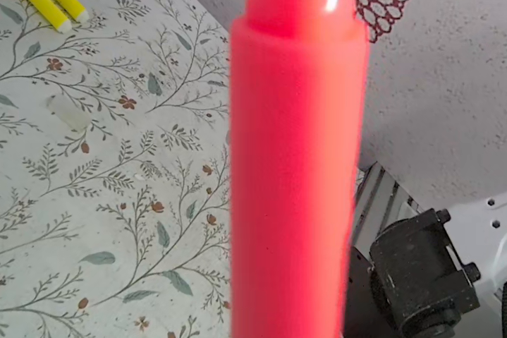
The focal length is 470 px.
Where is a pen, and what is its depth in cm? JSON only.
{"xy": [297, 34], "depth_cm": 4.9}
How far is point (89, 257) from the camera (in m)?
0.36
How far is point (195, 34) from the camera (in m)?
0.66
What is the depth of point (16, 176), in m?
0.36
